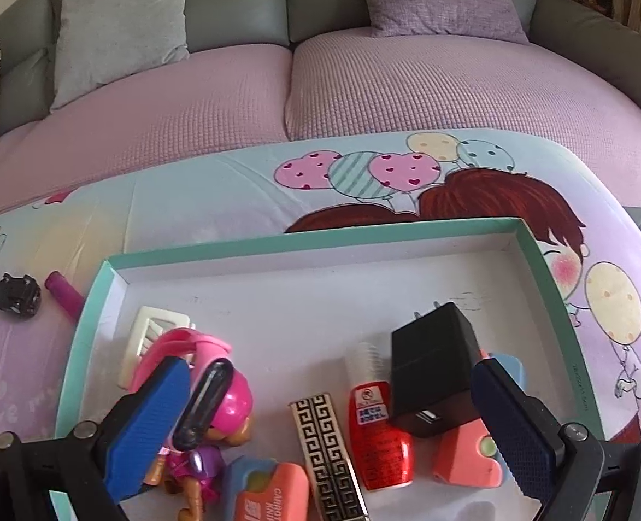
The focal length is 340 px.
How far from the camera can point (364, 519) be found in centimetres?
11.4

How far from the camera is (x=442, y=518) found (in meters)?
0.119

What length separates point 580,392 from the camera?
5.06 inches

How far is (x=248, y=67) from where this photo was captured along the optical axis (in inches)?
21.71

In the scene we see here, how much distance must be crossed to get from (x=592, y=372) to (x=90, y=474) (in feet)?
0.766

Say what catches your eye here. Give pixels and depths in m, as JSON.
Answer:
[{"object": "orange carrot-knife toy", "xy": [262, 515], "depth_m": 0.114}, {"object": "teal-rimmed tray", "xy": [534, 257], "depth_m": 0.180}, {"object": "black charger", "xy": [433, 367], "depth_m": 0.132}, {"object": "red bottle", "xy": [378, 432], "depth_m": 0.135}, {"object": "pink figure toy", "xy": [234, 405], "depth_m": 0.139}, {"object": "patterned bar", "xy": [333, 470], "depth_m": 0.130}]

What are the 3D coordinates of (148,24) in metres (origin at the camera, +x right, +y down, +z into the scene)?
(-0.401, -0.544, 0.559)

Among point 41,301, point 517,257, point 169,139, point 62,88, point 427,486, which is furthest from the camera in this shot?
point 62,88

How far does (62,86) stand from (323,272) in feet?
2.798

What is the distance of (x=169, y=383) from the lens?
0.091 meters

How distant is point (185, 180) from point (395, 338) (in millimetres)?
252

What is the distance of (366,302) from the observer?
0.198 metres

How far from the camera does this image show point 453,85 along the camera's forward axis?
0.402m

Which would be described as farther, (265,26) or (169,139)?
(265,26)

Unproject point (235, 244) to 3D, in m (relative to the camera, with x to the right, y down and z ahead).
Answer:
(-0.053, -0.010, 0.205)

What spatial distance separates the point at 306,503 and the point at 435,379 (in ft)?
0.263

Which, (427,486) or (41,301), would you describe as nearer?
(427,486)

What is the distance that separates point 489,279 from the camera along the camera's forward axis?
198 mm
